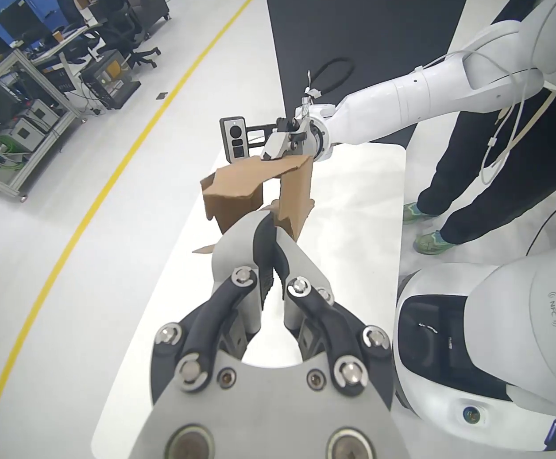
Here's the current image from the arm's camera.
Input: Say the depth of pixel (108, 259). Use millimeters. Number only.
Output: 1440
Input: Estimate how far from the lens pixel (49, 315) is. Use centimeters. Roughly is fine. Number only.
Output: 133
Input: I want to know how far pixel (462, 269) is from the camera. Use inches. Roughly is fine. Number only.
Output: 30
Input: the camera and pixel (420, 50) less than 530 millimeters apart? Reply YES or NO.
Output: NO.
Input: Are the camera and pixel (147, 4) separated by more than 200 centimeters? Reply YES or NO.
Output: YES.
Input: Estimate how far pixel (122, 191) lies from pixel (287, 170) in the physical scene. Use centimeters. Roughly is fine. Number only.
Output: 201
